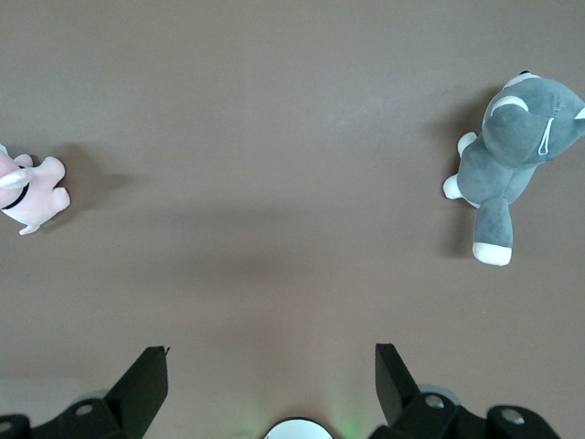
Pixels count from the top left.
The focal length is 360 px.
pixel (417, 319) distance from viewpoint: 0.654 meters
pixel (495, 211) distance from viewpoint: 0.510 meters
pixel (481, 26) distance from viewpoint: 0.550 meters
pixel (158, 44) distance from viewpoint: 0.581 meters
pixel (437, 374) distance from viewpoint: 0.675 meters
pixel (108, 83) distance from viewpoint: 0.598 meters
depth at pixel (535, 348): 0.653 meters
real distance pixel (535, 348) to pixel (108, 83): 0.902 meters
